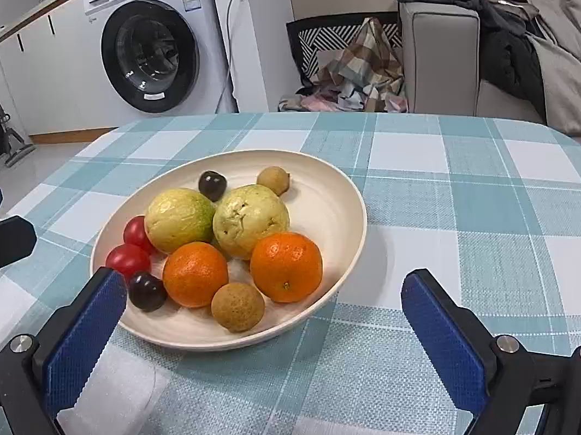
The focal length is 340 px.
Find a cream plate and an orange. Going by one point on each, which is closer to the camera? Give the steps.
Cream plate: at (325, 205), depth ≈ 25.2 cm
Orange: at (286, 259), depth ≈ 17.0 cm
Compare the depths: 17.0 < 25.2
Closer: orange
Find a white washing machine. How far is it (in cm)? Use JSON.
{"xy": [159, 58], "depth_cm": 142.8}
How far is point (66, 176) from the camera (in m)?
0.410
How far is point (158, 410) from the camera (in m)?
0.142
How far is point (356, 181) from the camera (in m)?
0.285
